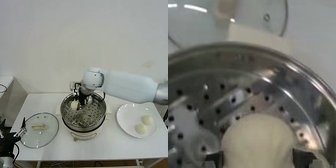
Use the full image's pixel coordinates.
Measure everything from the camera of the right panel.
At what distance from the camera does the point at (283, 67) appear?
0.284 m
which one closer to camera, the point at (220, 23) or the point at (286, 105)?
the point at (286, 105)
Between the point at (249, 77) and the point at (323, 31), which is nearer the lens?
the point at (249, 77)
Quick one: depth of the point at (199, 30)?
0.484 m
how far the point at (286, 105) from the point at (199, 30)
0.247 m
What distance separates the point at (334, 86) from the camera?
0.545 m
